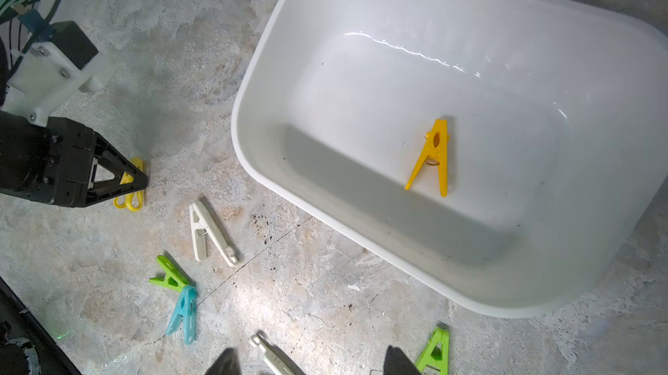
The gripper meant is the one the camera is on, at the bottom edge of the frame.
1. Which of the two, the storage box at [370, 69] or the yellow clothespin at [431, 158], is closer to the fingers of the gripper? Answer in a sentence.
For the storage box at [370, 69] versus the yellow clothespin at [431, 158], the item nearer the tool tip is the yellow clothespin.
